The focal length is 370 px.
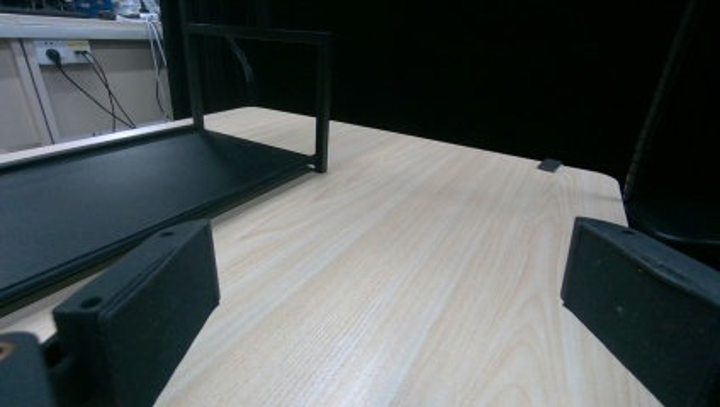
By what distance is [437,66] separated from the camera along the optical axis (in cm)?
106.0

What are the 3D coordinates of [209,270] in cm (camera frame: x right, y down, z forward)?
(-3.6, 1.6, 8.9)

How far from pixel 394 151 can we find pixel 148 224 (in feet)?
0.989

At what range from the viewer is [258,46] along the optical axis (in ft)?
4.414

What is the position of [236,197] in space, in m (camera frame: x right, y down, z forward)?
(-0.103, -0.006, 0.308)

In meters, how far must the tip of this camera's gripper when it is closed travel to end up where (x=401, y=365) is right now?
0.089

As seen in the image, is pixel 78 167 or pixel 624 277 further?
pixel 78 167

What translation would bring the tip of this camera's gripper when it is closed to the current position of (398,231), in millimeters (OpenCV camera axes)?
(20, 14, 173)

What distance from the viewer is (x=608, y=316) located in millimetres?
80

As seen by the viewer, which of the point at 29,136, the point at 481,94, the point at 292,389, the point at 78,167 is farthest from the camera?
the point at 29,136

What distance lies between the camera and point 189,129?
46.9 cm

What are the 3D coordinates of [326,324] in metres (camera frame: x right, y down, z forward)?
(-0.017, 0.063, 0.192)

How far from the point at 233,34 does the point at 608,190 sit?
436 millimetres

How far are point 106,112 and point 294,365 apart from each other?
5.589 feet

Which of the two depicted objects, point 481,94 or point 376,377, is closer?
point 376,377

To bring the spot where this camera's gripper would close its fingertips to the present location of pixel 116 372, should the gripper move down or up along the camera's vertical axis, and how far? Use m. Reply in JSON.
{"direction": "down", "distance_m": 0.019}

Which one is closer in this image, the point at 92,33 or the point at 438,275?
the point at 438,275

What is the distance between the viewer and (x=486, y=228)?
30.1cm

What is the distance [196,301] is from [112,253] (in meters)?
0.188

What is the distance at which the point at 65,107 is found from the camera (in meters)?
1.355

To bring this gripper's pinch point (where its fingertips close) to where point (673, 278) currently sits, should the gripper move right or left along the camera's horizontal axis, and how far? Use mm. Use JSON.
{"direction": "right", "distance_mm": 47}

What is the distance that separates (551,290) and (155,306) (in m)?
0.228

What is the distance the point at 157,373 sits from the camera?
0.226 ft

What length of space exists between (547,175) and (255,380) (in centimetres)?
39.5

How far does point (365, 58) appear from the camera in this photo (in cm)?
115.2

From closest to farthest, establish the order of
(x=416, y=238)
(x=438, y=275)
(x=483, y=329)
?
(x=483, y=329) < (x=438, y=275) < (x=416, y=238)

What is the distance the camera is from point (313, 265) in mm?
239
